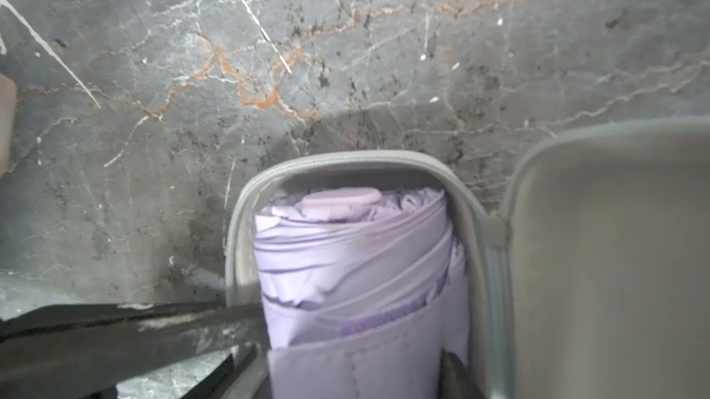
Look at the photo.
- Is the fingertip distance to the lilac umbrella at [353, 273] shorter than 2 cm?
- no
